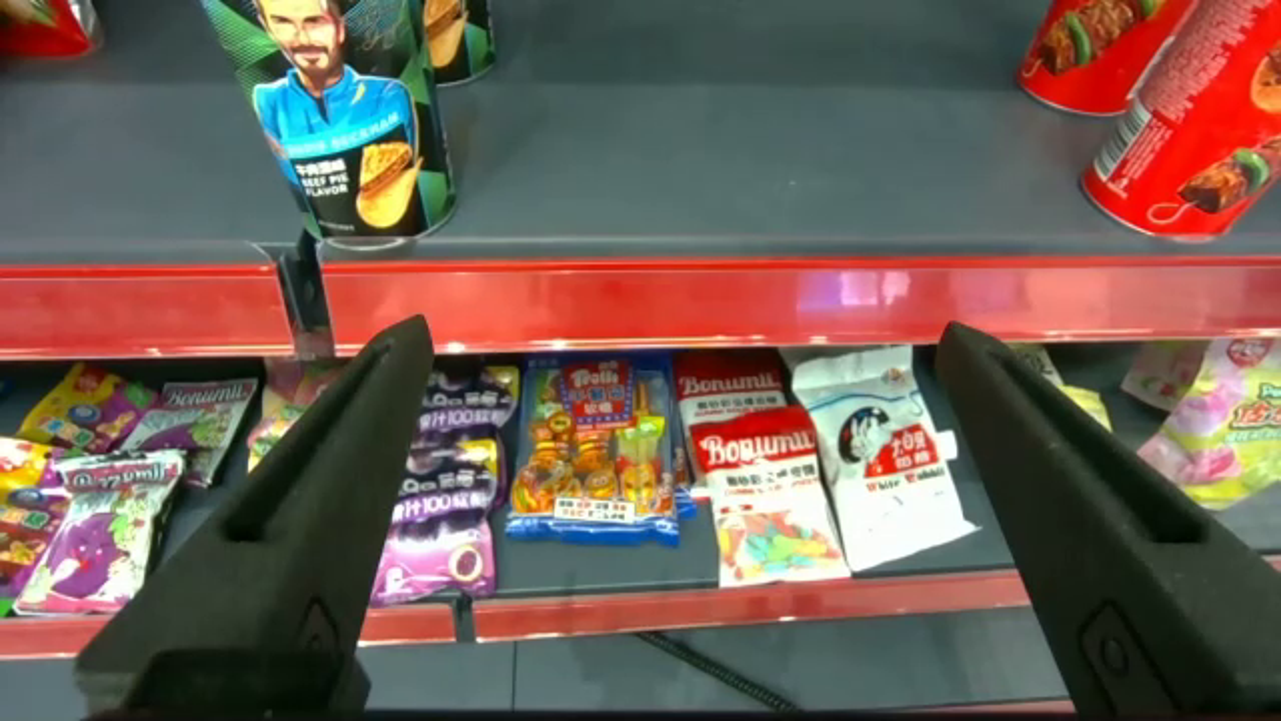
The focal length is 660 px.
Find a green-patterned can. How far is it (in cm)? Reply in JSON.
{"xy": [327, 53], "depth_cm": 21.1}
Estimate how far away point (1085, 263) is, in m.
0.291
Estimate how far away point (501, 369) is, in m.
0.711
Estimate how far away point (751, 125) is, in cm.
34.4
